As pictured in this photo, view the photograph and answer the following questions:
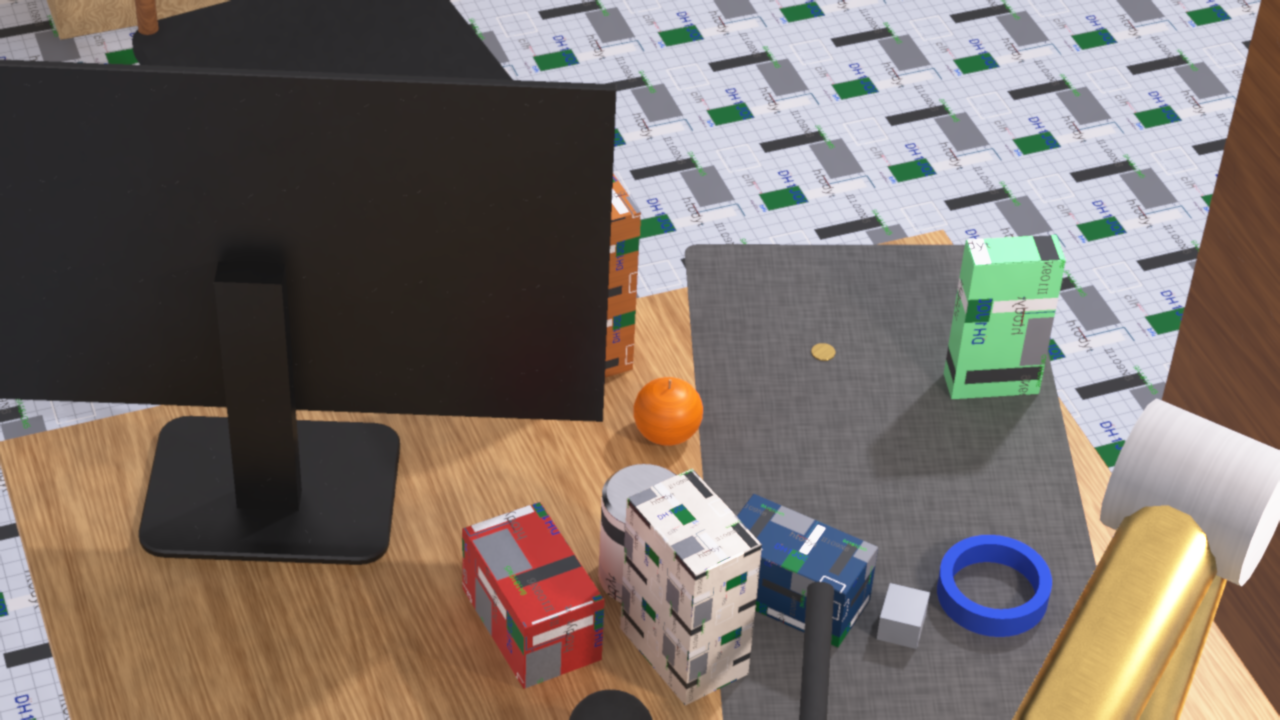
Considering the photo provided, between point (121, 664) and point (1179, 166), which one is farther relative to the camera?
point (1179, 166)

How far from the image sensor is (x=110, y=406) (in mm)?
3721

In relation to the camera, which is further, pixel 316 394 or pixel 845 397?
pixel 845 397

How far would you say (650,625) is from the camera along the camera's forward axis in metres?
2.175

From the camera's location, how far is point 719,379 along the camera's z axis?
8.077ft

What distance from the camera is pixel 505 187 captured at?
2.080m

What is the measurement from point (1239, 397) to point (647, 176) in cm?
151.2

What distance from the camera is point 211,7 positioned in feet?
11.978

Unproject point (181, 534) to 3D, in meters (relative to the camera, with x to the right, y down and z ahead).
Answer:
(-0.402, 0.153, 2.280)

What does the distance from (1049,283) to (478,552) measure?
23.09 inches

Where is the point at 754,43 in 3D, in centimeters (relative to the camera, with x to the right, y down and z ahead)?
(19.4, -53.6, 440.6)

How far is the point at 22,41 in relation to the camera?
433.1 cm

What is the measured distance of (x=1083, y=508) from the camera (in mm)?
2358

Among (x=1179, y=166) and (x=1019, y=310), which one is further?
(x=1179, y=166)

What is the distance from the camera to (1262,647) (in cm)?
288.2

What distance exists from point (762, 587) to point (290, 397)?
0.434 meters

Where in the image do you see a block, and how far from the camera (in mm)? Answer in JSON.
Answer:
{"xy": [903, 615], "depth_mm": 2219}

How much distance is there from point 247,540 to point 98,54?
7.258ft
